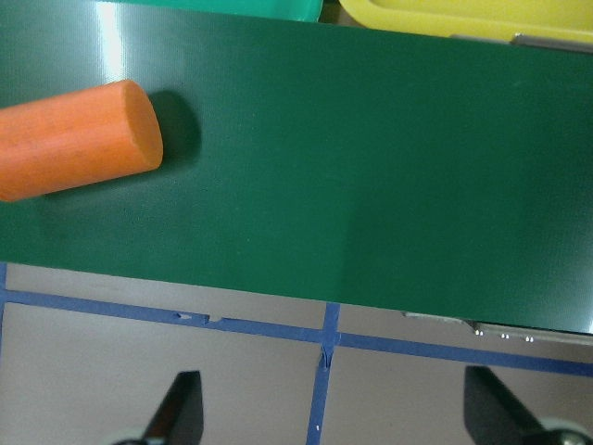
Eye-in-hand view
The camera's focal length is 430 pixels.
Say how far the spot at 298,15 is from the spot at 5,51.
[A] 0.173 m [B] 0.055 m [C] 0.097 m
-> [A]
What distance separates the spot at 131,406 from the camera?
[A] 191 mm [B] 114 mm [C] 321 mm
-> [C]
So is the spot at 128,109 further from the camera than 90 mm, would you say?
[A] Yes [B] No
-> [A]
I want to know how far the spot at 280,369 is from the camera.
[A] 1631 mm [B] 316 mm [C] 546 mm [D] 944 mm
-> [B]
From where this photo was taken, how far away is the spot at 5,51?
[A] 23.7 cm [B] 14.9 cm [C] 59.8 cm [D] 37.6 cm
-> [A]
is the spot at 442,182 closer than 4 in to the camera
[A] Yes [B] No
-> [B]
